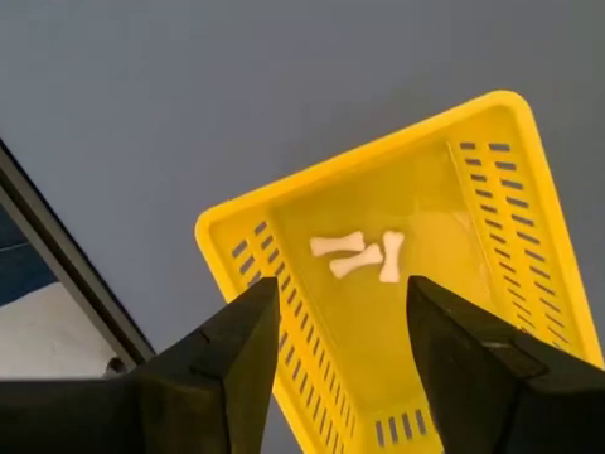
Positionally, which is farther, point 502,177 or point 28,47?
point 28,47

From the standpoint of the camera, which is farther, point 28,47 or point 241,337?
point 28,47

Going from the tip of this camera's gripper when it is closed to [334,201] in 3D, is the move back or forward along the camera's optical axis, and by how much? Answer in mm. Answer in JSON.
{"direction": "forward", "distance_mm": 82}

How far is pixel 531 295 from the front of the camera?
0.540ft

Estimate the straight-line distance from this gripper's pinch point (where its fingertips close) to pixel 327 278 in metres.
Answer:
0.094

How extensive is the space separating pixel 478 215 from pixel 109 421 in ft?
0.576

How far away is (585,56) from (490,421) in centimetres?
16.3

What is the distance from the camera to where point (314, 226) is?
19.5cm

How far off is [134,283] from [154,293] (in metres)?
0.012

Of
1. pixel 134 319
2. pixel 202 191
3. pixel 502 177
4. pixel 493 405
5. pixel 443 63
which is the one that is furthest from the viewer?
pixel 134 319

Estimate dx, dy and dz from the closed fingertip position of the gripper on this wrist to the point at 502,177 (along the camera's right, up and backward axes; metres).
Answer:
(0.060, 0.037, -0.037)

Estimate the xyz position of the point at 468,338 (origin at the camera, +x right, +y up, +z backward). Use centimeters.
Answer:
(3.0, -2.0, -7.3)

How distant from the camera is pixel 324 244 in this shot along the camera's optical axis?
0.638 feet

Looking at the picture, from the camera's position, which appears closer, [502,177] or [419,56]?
[502,177]

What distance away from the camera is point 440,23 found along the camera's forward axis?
0.165m

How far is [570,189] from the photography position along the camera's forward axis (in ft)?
0.588

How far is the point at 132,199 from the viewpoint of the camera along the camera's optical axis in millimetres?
203

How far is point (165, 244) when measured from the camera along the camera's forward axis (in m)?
0.208

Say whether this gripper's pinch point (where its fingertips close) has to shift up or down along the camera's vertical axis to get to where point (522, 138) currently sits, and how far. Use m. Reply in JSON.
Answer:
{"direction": "up", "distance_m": 0.045}

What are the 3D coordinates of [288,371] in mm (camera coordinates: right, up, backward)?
(-6, -57, -162)

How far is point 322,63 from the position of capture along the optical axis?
0.175 metres

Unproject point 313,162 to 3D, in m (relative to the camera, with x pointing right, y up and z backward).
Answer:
(0.005, 0.030, -0.188)

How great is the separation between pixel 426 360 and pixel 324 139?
117 millimetres

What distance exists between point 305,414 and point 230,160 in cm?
11.5

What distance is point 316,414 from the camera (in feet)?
0.572

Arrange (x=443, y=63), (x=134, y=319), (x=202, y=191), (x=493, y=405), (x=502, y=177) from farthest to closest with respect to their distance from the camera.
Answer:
(x=134, y=319) > (x=202, y=191) > (x=443, y=63) > (x=502, y=177) > (x=493, y=405)

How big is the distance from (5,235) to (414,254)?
232mm
